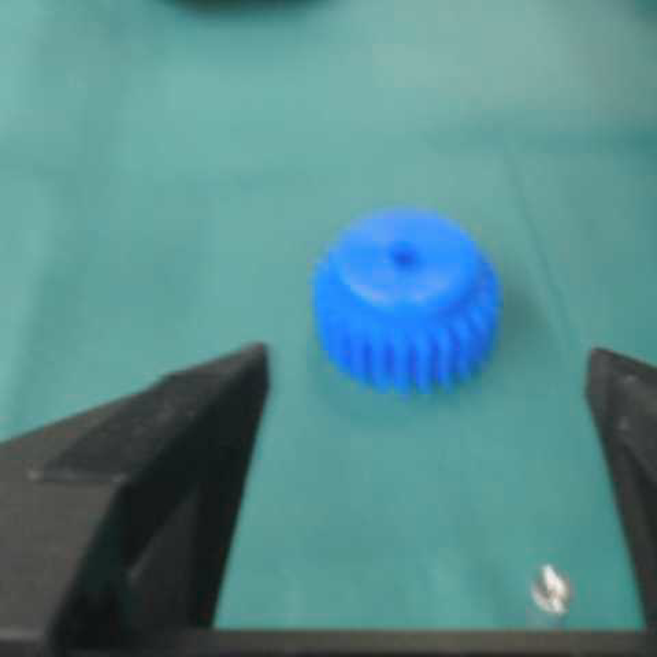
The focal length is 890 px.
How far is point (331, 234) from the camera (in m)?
0.445
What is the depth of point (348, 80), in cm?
54.2
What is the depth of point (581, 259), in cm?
43.4
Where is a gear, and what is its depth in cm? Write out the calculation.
Location: (405, 290)
Endpoints: (315, 300), (500, 300)
Span in the image = 500 - 315 = 185 px
Real span: about 7.8 cm
Depth = focal length * real span / span in the image = 890 * 7.8 / 185 = 37.5 cm
